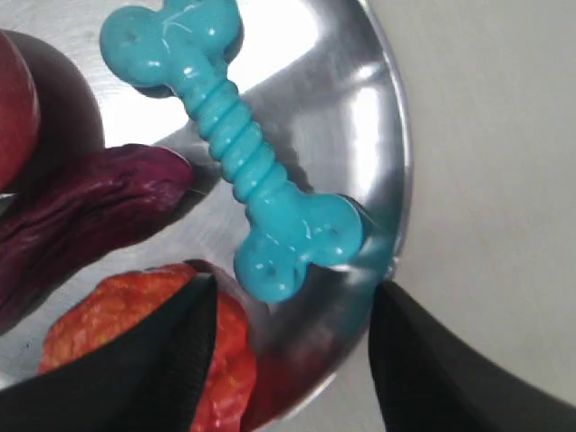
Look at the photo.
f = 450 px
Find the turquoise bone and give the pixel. [231, 146]
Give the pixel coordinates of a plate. [373, 135]
